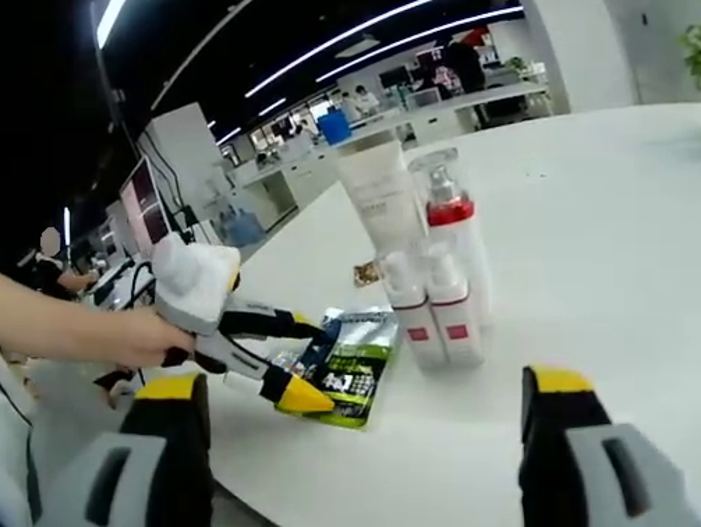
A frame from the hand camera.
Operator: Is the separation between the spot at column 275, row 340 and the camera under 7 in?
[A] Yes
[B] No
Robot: [B]
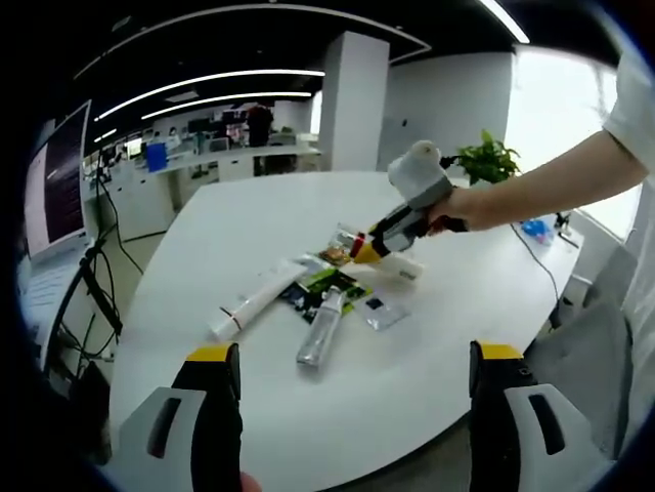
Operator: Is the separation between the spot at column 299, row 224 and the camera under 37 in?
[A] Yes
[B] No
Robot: [A]
